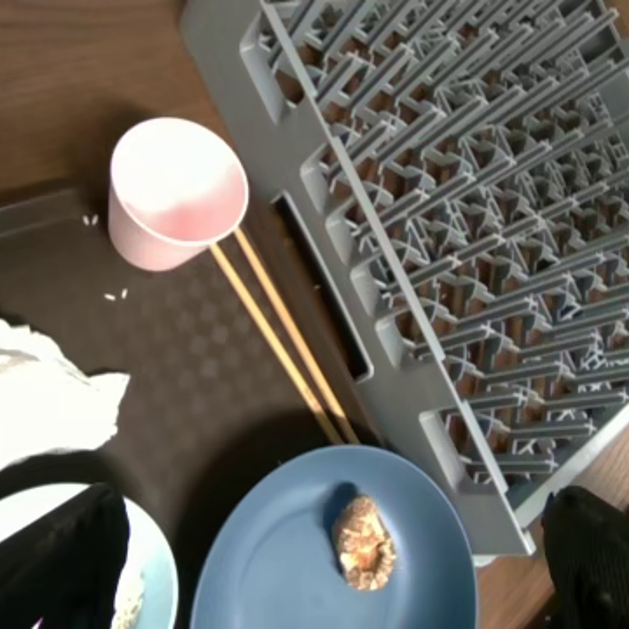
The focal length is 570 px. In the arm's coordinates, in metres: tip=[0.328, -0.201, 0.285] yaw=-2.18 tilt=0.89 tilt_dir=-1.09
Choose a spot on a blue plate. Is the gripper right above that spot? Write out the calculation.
Blue plate: pixel (273, 586)
Where the gripper would land: (98, 497)
Gap right in the picture ≈ 0.112 m
Gap up in the picture ≈ -0.054 m
Picture right, in the arm's axes = (cos(yaw), sin(yaw)) = (cos(-2.18), sin(-2.18)) = (-0.572, -0.820)
Picture up, in the arm's axes = (-sin(yaw), cos(yaw)) = (0.820, -0.572)
Move = gap right × picture right + gap up × picture up = 0.112 × (-0.572, -0.820) + (-0.054) × (0.820, -0.572) = (-0.108, -0.061) m
Goal = tip + move = (0.328, -0.201) + (-0.108, -0.061) = (0.220, -0.262) m
Distance to move = √((-0.108)² + (-0.061)²) = 0.124 m
Lined up (within 0.02 m)? 0.124 ≥ 0.02, so no
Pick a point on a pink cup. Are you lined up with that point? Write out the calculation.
Pink cup: pixel (180, 182)
Where the gripper would land: (98, 497)
Gap right in the picture ≈ 0.020 m
Gap up in the picture ≈ 0.193 m
Picture right, in the arm's axes = (cos(yaw), sin(yaw)) = (cos(-2.18), sin(-2.18)) = (-0.572, -0.820)
Picture up, in the arm's axes = (-sin(yaw), cos(yaw)) = (0.820, -0.572)
Move = gap right × picture right + gap up × picture up = 0.020 × (-0.572, -0.820) + 0.193 × (0.820, -0.572) = (0.147, -0.127) m
Goal = tip + move = (0.328, -0.201) + (0.147, -0.127) = (0.475, -0.328) m
Distance to move = √(0.147² + (-0.127)²) = 0.194 m
Lined up (within 0.02 m)? 0.194 ≥ 0.02, so no
